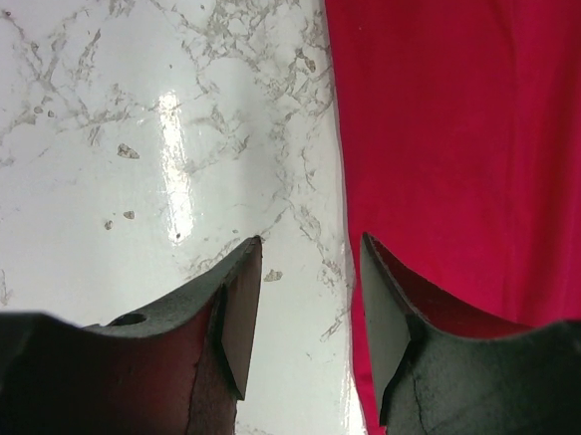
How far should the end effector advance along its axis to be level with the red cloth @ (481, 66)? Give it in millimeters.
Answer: 106 mm ahead.
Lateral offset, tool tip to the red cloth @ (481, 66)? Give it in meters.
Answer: 0.092 m right or so.
